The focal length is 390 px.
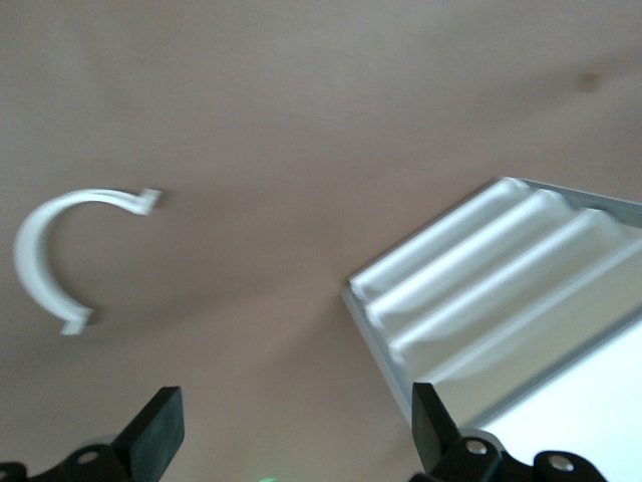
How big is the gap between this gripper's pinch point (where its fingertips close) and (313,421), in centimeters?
47.4

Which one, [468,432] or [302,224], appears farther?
[302,224]

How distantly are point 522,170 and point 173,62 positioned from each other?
456 millimetres

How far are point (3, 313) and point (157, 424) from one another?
46.0cm

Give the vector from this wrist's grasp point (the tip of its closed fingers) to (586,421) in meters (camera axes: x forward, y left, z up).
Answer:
(0.115, -0.200, -0.065)

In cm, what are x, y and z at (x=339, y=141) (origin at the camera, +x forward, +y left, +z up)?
(46.8, -1.9, 12.6)

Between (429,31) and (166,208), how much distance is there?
370 millimetres

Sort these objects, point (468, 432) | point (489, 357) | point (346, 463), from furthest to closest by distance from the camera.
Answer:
point (346, 463) > point (489, 357) > point (468, 432)

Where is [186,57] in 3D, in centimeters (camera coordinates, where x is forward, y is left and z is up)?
(41.0, 14.7, 19.9)

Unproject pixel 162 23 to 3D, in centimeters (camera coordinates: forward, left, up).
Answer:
(39.6, 16.7, 22.8)

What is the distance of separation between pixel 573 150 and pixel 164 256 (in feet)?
1.844

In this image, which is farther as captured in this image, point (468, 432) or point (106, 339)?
point (106, 339)

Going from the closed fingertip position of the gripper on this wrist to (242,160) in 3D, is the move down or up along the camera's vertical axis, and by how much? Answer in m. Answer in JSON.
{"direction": "up", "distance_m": 0.162}

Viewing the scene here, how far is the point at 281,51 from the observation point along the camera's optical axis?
0.426m

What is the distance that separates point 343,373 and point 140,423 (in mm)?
480

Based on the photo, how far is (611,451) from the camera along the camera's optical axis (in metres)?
0.288

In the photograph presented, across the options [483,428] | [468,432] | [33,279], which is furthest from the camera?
[33,279]

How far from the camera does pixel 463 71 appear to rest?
47.1 cm

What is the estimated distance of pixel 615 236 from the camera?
1.218 feet

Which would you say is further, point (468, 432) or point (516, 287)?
point (516, 287)

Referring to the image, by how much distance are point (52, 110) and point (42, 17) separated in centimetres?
8.6

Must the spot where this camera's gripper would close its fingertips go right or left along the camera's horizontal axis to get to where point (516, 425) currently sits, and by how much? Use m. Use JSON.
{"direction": "right", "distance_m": 0.146}

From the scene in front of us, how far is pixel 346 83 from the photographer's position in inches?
17.70

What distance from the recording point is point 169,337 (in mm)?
504

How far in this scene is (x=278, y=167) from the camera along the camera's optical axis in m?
0.464

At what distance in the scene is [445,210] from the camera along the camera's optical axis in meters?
0.524

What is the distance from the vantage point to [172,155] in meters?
0.437
